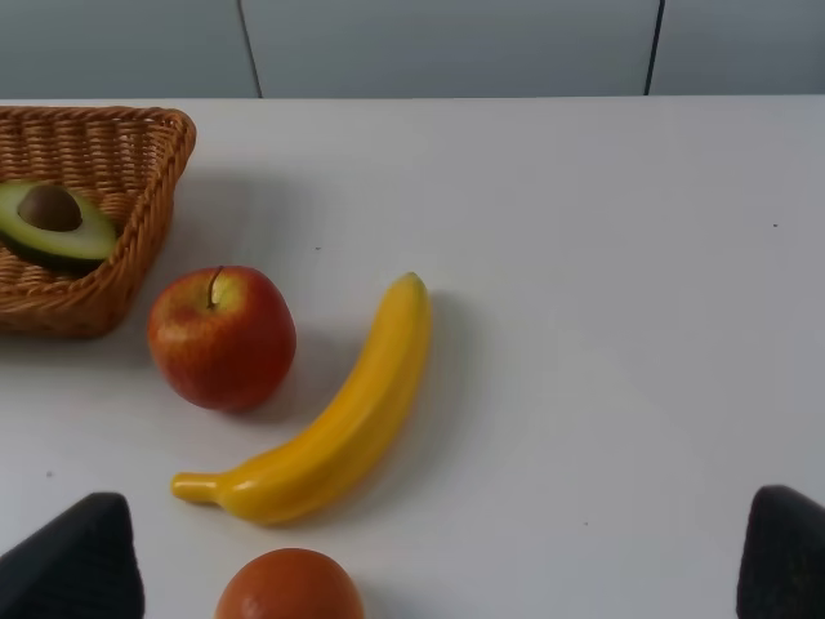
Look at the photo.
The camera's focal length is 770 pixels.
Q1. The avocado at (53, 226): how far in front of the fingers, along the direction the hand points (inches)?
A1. About 14.5 inches.

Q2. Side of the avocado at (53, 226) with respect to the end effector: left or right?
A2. Left.

